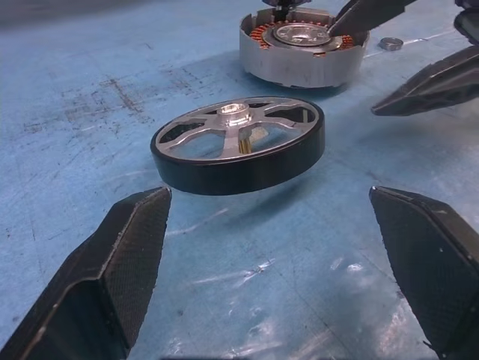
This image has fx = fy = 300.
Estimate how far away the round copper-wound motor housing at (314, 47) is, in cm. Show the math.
Physical size ≈ 8.8 cm
Edge pixels: (239, 47), (364, 47)
Apparent size = 364 - 239 = 125 px
Depth = focal length × physical size / apparent size = 300 × 8.8 / 125 = 21.1 cm
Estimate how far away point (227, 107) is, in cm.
15.0
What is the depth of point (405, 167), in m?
0.161
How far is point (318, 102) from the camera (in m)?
0.210
